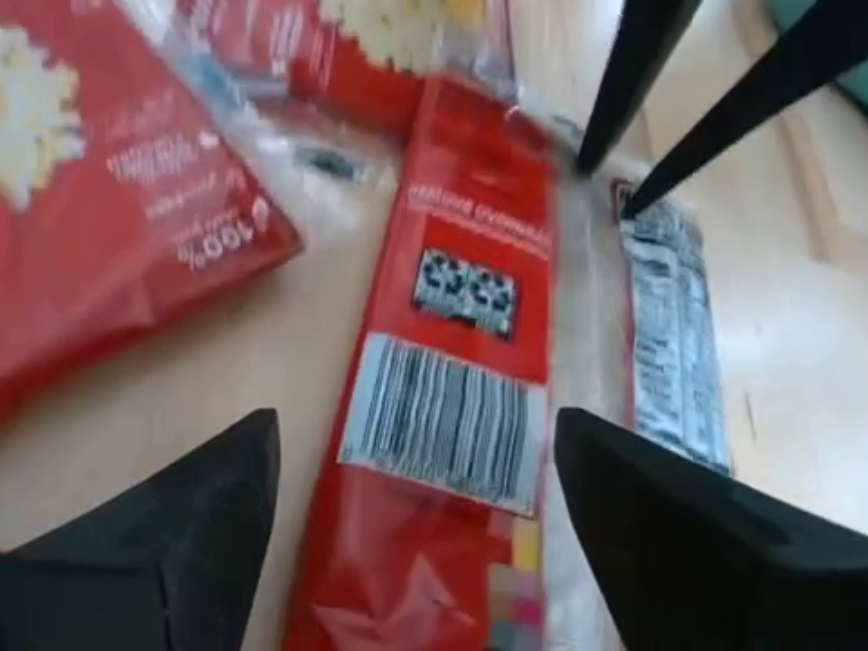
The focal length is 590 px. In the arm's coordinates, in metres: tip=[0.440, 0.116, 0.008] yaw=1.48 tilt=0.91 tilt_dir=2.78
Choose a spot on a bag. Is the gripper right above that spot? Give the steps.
Bag: at (442, 378)
Going straight down, the gripper lands at: (415, 436)
Gap right in the picture ≈ 0.006 m
Gap up in the picture ≈ 0.013 m
Picture right, in the arm's axes = (cos(yaw), sin(yaw)) = (cos(1.48), sin(1.48)) = (0.091, 0.996)
Picture up, in the arm's axes = (-sin(yaw), cos(yaw)) = (-0.996, 0.091)
Move = gap right * picture right + gap up * picture up = 0.006 * (0.091, 0.996) + 0.013 * (-0.996, 0.091) = (-0.012, 0.007) m
Goal = tip + move = (0.440, 0.116) + (-0.012, 0.007) = (0.428, 0.123) m
Distance to move = sqrt((-0.012)^2 + 0.007^2) = 0.014 m
Lined up (within 0.02 m)? 0.014 < 0.02, so yes
